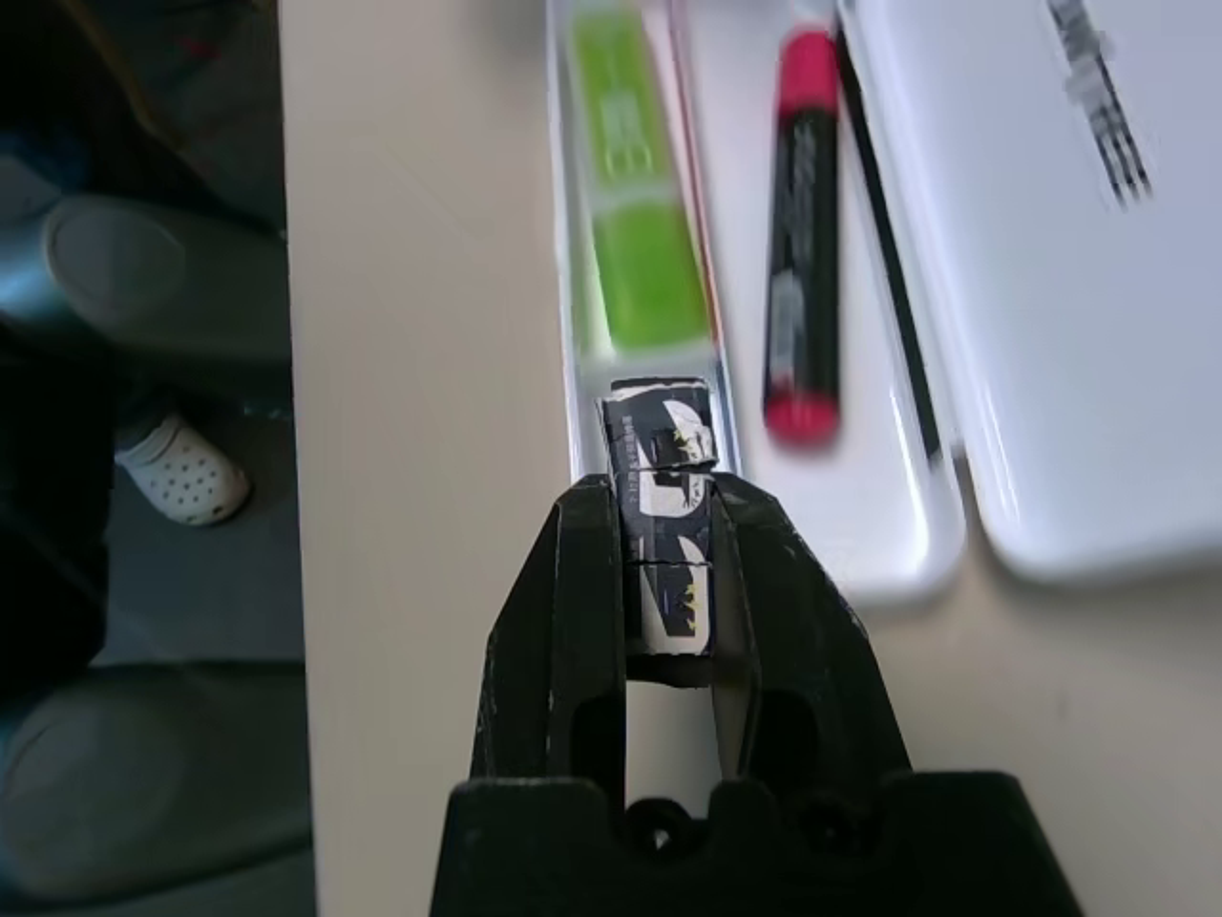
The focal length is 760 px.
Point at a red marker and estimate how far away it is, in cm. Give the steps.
Position in the image: (804, 262)
Edges: (772, 239), (837, 239)
Size in the image = 837 - 772 = 65 px
True size ~ 1.6 cm
Depth = focal length * true size / size in the image = 760 * 1.6 / 65 = 18.7 cm
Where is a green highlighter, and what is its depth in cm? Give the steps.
Position in the image: (652, 281)
Edges: (585, 181), (673, 163)
Size in the image = sqrt((673 - 585)**2 + (181 - 163)**2) = 90 px
True size ~ 2.4 cm
Depth = focal length * true size / size in the image = 760 * 2.4 / 90 = 20.3 cm
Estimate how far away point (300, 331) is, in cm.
20.8
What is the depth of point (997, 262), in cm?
17.1
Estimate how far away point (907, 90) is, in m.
0.201
